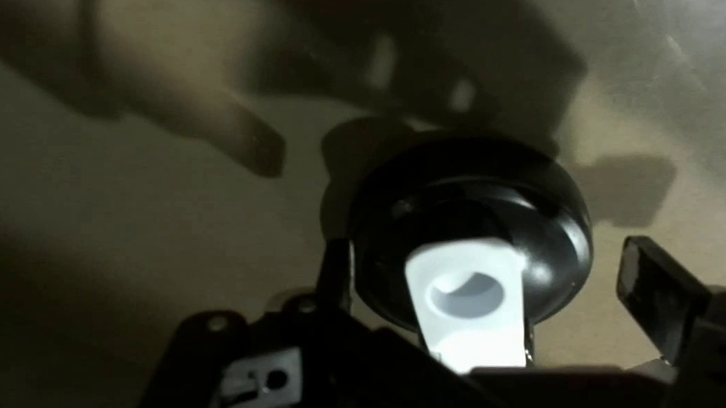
Q1. I'm wondering how far the lid at pixel (558, 235) is from the surface at (485, 305). A rough figure will do.
A1. roughly 0.03 metres

Q2. The surface at (153, 55) to the surface at (209, 122), how far? A rough figure will do.
A2. roughly 0.03 metres

Q3. If I'm looking through this camera, how far away is the lid at pixel (558, 235)? A rough figure will do.
A3. roughly 0.17 metres

Q4. How far away from the viewer does the surface at (82, 91) sit? A rough figure will do.
A4. roughly 0.18 metres

Q5. Which is the more distant of the surface at (485, 305) and the surface at (132, 396)?
A5. the surface at (132, 396)

Q6. Distance, the surface at (438, 34) to the surface at (132, 396)? A rough figure will do.
A6. roughly 0.26 metres

